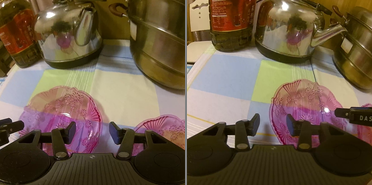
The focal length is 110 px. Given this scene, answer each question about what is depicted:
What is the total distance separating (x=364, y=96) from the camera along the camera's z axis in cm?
32.6

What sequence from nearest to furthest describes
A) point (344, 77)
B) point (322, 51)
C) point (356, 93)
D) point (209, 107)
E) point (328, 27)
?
point (209, 107) → point (328, 27) → point (356, 93) → point (344, 77) → point (322, 51)

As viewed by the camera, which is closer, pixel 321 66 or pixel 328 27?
pixel 328 27

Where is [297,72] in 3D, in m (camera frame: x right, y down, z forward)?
(0.057, -0.062, 0.324)

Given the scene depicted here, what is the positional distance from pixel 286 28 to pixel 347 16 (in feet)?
0.790

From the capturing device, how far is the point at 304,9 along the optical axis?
8.73 inches

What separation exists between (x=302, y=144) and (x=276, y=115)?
136 millimetres

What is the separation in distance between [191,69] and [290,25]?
1.084 feet

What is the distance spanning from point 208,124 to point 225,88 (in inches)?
3.84

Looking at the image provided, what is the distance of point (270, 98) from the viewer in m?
0.250

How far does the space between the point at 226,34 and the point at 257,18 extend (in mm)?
109

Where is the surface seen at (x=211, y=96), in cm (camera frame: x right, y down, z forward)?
(-16.1, 0.9, 21.6)

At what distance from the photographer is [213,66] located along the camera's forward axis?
0.269 metres

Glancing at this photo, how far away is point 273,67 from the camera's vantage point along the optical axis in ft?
1.031

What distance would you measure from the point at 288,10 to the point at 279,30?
0.219ft

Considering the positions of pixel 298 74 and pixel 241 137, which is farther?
pixel 298 74

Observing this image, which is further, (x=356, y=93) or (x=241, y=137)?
(x=356, y=93)

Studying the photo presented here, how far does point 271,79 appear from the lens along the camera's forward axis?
0.936ft

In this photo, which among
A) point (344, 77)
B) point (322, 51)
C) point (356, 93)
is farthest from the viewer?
point (322, 51)

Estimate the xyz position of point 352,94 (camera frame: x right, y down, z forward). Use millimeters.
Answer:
(265, 7, 319)

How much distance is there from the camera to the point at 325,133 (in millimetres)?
76

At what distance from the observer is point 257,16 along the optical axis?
0.855ft

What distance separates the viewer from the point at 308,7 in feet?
0.718
